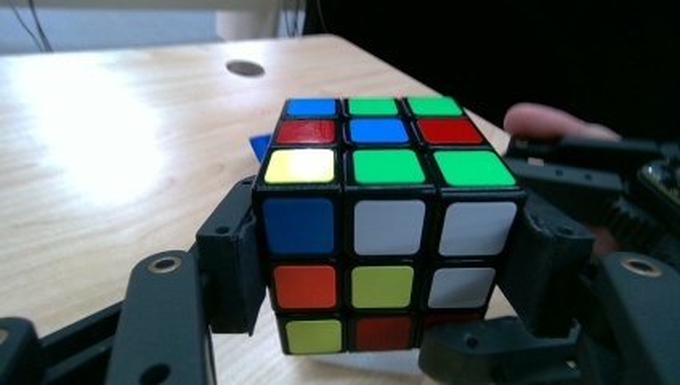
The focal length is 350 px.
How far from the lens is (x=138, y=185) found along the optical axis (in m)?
0.26

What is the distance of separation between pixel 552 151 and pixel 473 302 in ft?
0.33

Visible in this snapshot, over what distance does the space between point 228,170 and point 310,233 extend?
0.782 feet

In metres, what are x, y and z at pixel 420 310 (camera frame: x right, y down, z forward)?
(0.021, 0.030, 0.088)

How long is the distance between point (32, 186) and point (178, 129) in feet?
0.39

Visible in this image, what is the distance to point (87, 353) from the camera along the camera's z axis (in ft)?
0.20

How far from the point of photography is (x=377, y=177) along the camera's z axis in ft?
0.24

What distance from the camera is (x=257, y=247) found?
0.258 ft

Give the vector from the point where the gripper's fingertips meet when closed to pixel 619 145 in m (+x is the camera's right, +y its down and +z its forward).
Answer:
(0.105, -0.021, 0.029)

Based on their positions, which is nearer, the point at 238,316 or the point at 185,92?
the point at 238,316

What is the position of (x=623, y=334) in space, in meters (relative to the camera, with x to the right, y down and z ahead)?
(0.042, 0.021, 0.051)

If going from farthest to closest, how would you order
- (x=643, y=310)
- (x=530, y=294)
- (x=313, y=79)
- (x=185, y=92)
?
(x=313, y=79) → (x=185, y=92) → (x=530, y=294) → (x=643, y=310)

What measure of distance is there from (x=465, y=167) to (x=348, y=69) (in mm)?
490

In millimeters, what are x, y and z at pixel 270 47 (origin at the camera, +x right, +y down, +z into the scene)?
(-106, -222, 530)

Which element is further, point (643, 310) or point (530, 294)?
point (530, 294)

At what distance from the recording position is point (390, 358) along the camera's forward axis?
0.21m

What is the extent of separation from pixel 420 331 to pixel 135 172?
0.26 metres

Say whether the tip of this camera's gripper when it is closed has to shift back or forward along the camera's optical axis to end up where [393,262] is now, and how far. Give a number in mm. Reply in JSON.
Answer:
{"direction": "back", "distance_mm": 32}

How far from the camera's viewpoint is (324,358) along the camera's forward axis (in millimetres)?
197

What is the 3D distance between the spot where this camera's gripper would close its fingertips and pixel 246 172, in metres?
0.21

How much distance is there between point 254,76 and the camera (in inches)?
17.45

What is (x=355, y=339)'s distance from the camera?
0.304ft

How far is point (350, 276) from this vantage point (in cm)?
8.2

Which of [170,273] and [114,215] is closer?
[170,273]

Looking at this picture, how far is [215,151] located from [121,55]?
8.35 inches

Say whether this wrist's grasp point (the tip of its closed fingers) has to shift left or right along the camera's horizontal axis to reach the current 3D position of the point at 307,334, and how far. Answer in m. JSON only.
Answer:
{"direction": "left", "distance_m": 0.018}

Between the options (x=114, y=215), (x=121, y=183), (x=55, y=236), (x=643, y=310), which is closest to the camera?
(x=643, y=310)
